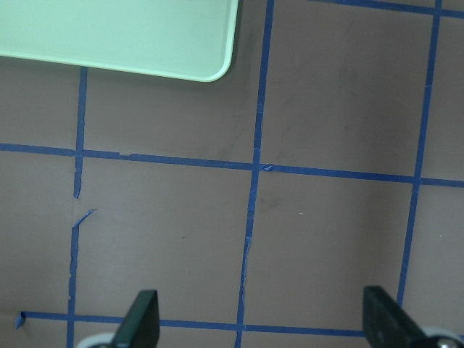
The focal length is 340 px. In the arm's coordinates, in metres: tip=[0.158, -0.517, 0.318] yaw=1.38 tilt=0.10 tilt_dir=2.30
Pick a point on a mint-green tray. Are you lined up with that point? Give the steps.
Mint-green tray: at (179, 39)
Where the gripper would land: (231, 210)
Gap right in the picture ≈ -0.065 m
Gap up in the picture ≈ 0.233 m
Picture right, in the arm's axes = (cos(yaw), sin(yaw)) = (cos(1.38), sin(1.38)) = (0.190, 0.982)
Picture up, in the arm's axes = (-sin(yaw), cos(yaw)) = (-0.982, 0.190)
Move = gap right × picture right + gap up × picture up = -0.065 × (0.190, 0.982) + 0.233 × (-0.982, 0.190) = (-0.241, -0.020) m
Target = tip + move = (0.158, -0.517) + (-0.241, -0.020) = (-0.083, -0.537) m
Distance to move = √((-0.241)² + (-0.020)²) = 0.242 m
Lined up (within 0.02 m)? 0.242 ≥ 0.02, so no
